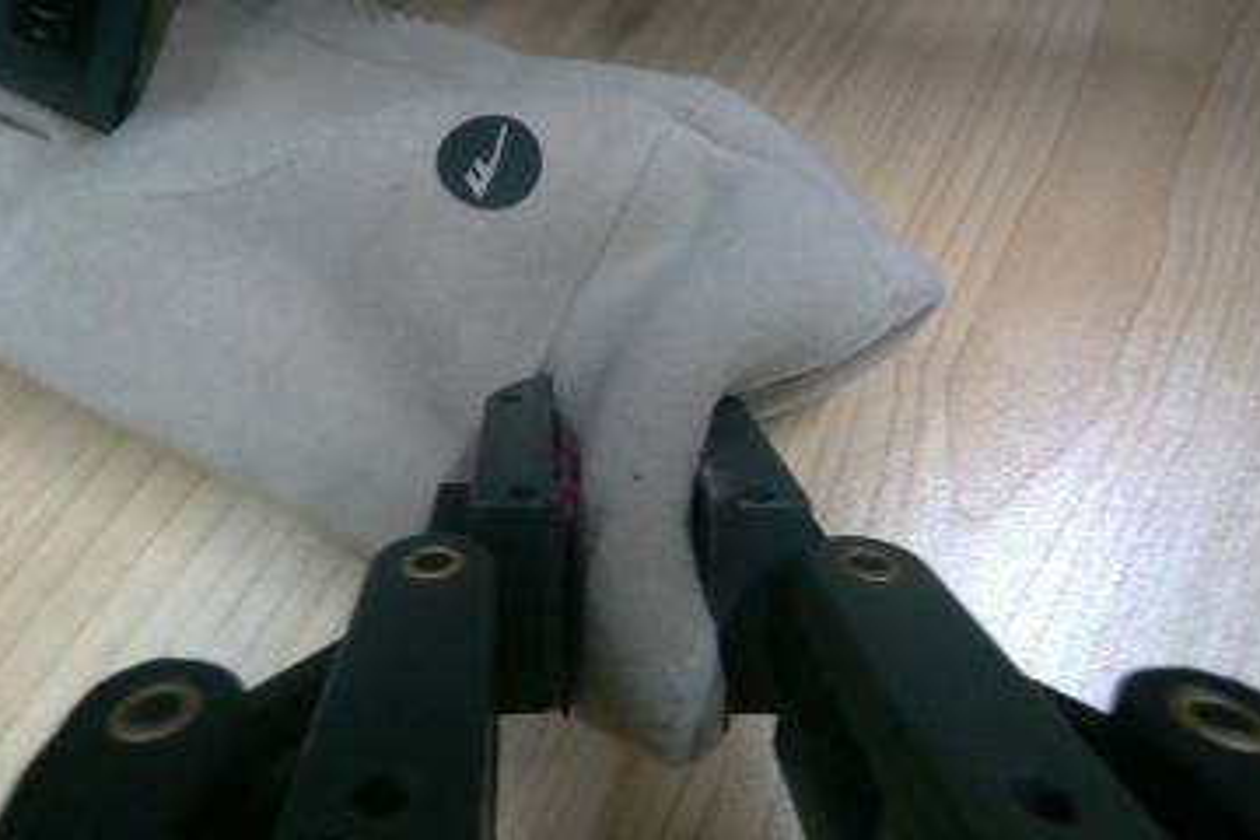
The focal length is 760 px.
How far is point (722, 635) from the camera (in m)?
0.08
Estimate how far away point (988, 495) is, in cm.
11.2
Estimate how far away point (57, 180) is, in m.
0.15
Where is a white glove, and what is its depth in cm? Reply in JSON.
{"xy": [229, 267], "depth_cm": 13.1}
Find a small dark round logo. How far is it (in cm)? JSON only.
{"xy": [491, 148], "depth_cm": 12.7}
